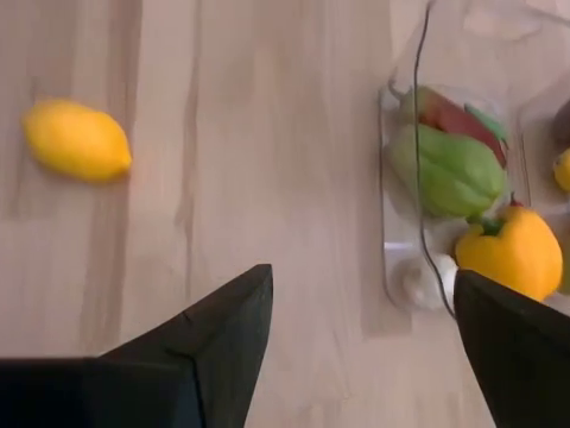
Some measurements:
- width of the green pepper located at x=463, y=177 in scene (cm): 6.3
- longest side of the green pepper located at x=463, y=177 (cm): 10.1
- which farther the lemon located at x=75, y=136 or the green pepper located at x=463, y=177: green pepper
